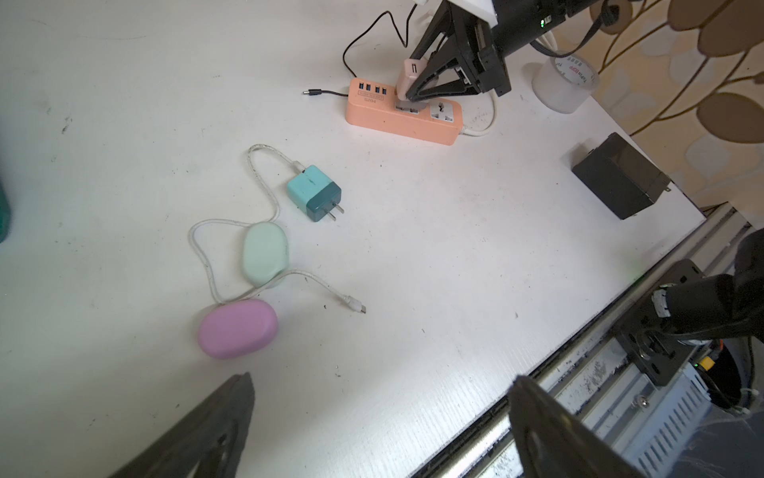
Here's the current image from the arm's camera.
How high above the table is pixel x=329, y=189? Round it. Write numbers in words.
one inch
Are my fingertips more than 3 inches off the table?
yes
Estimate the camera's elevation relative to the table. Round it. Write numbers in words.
eleven inches
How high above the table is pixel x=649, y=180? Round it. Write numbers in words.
two inches
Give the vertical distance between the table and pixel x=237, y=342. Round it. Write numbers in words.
one inch
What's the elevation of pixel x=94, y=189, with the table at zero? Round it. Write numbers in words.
zero inches
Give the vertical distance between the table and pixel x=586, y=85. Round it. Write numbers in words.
two inches
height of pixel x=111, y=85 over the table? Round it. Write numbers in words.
zero inches
